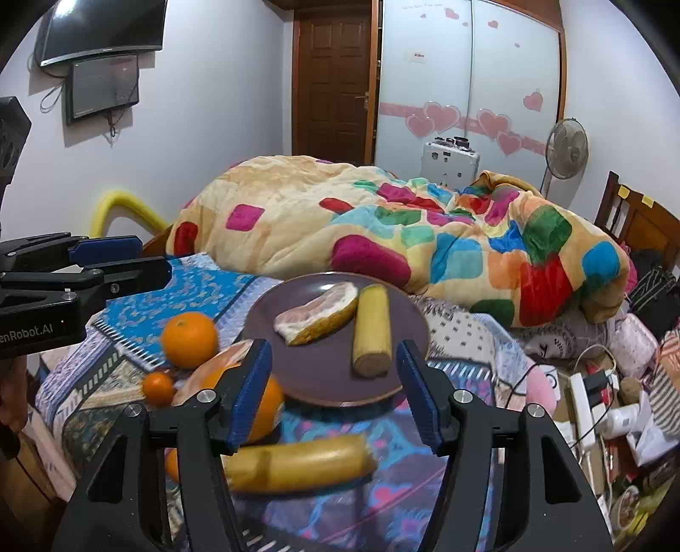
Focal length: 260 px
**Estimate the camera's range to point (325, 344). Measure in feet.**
Approx. 0.9 feet

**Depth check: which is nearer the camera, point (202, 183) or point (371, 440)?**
Point (371, 440)

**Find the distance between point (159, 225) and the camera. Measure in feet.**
Approx. 4.1 feet

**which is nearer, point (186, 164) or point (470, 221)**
Point (470, 221)

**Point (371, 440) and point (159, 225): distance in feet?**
Approx. 5.0 feet

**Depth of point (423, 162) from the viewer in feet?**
Approx. 4.9 feet

